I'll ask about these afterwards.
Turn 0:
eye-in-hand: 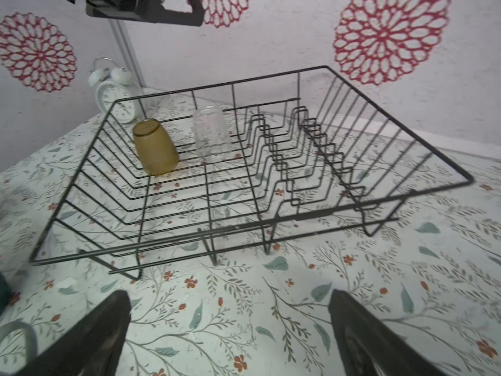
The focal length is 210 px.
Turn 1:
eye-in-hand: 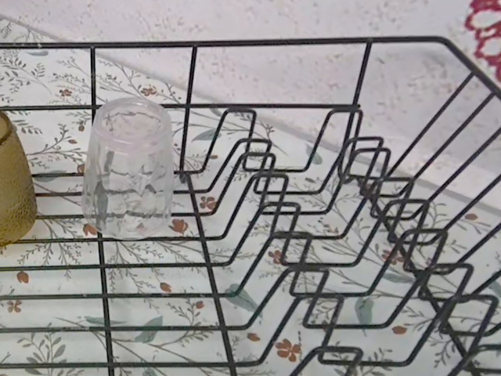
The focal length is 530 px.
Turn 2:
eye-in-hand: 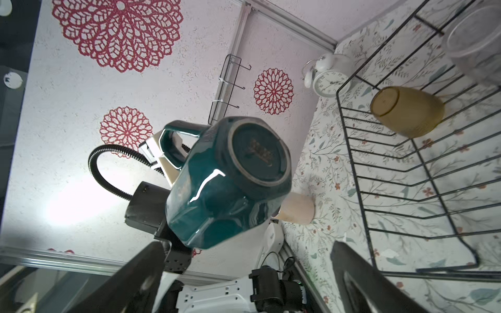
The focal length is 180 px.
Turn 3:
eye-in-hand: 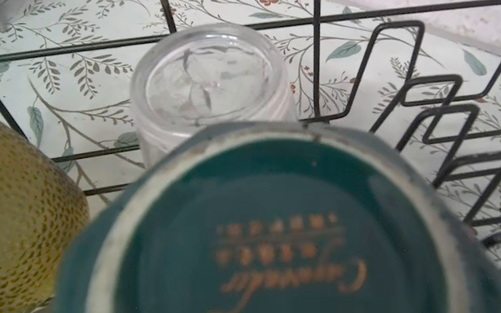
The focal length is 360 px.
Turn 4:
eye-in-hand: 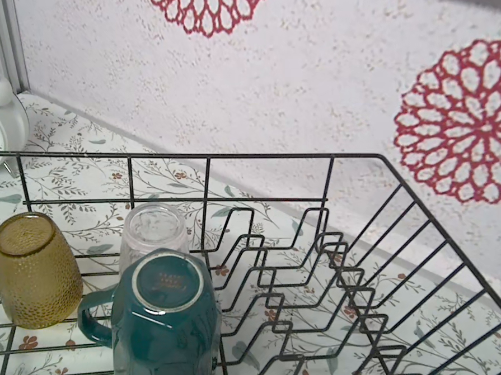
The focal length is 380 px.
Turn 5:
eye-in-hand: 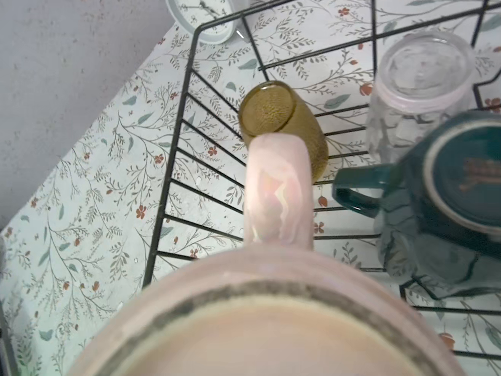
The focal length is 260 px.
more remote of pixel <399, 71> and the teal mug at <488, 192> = Pixel <399, 71>.
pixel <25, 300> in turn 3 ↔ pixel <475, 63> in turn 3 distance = 31.3 centimetres.
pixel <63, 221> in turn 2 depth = 62.2 centimetres.
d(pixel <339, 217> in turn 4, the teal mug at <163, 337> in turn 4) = 37.0 centimetres.
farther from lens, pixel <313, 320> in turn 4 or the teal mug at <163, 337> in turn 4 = Pixel <313, 320> in turn 4.
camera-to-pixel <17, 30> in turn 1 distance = 64.3 centimetres.
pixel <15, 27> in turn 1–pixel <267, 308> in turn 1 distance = 48.4 centimetres.
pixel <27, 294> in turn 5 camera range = 39.5 centimetres.
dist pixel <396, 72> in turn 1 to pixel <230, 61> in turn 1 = 16.1 centimetres.
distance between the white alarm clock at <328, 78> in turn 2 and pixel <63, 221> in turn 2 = 99.5 centimetres.
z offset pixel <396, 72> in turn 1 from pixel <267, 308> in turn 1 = 16.2 centimetres.
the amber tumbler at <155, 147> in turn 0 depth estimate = 35.9 centimetres.
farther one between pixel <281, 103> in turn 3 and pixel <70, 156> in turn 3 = Pixel <70, 156> in turn 3.
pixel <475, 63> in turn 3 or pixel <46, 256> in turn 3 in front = Pixel <46, 256> in turn 3.
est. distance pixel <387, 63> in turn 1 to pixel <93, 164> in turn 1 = 32.0 centimetres.
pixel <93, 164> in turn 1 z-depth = 37.1 centimetres.
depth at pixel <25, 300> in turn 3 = 17.1 centimetres.
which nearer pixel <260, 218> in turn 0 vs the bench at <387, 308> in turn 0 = The bench at <387, 308> in turn 0.
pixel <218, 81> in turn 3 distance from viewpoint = 13.7 centimetres.
